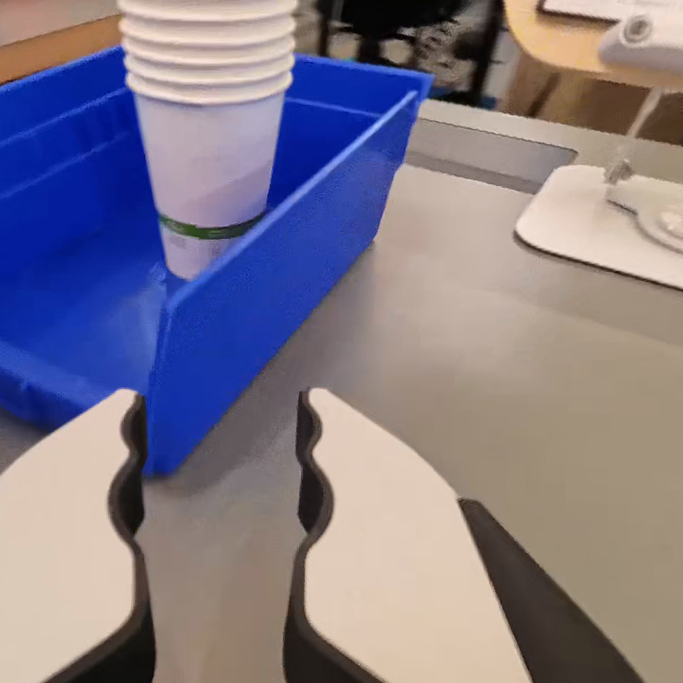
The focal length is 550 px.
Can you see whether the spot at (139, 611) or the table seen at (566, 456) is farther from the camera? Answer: table seen at (566, 456)
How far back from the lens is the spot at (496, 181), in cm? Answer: 54.3
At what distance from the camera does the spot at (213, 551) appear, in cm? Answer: 21.1
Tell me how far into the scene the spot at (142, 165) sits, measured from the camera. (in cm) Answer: 44.0
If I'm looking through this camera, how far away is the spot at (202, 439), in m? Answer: 0.259
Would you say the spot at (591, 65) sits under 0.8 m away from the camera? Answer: yes
